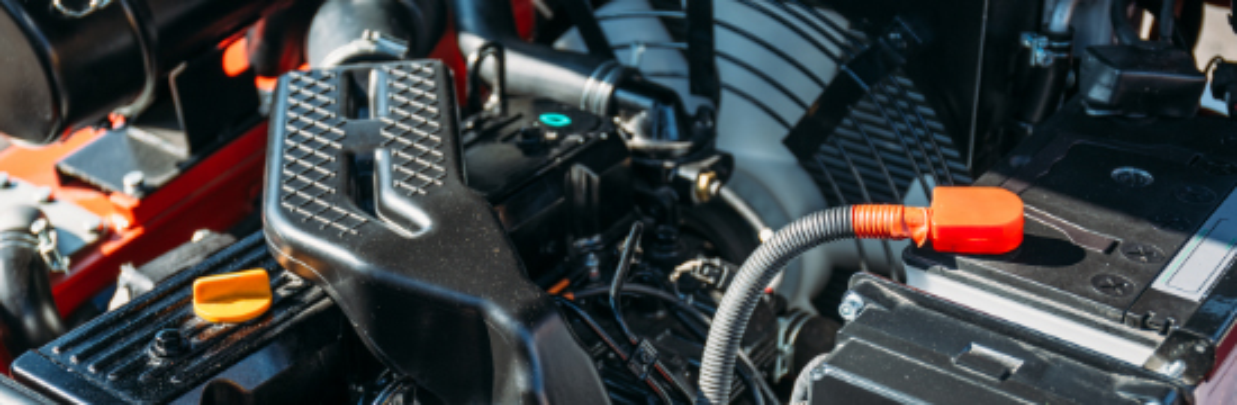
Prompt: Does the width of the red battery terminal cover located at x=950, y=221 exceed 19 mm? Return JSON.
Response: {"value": true}

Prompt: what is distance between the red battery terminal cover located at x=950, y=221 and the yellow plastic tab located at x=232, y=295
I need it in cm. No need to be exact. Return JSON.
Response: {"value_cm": 45}

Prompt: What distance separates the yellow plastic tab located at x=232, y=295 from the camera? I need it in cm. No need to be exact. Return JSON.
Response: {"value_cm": 106}

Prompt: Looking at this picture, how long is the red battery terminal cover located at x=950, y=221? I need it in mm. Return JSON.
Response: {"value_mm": 97}

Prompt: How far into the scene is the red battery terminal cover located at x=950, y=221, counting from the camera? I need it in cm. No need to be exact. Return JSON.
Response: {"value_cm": 94}

